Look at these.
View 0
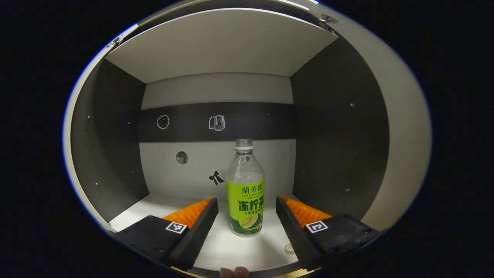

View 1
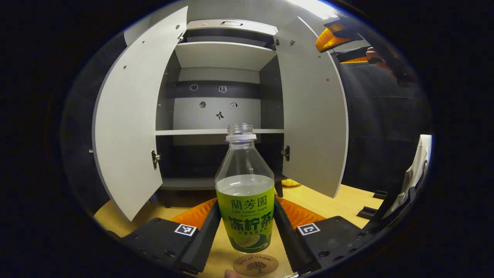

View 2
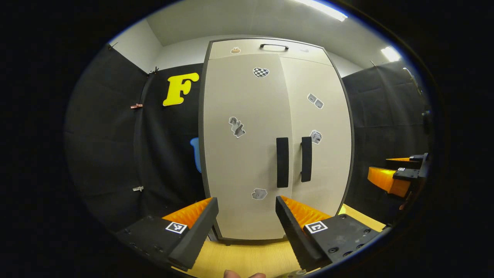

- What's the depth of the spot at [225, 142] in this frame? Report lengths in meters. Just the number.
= 0.305
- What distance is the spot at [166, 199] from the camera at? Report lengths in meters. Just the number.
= 0.703
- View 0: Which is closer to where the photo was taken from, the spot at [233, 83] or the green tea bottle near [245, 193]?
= green tea bottle near [245, 193]
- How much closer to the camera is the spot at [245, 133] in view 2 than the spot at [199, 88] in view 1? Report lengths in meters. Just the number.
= 0.299
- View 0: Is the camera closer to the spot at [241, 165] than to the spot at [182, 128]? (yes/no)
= Yes.
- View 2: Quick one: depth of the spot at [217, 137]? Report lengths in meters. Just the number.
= 0.306
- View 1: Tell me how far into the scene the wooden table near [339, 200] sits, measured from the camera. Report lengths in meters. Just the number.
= 0.354
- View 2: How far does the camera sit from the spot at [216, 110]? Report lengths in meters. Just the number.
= 0.305
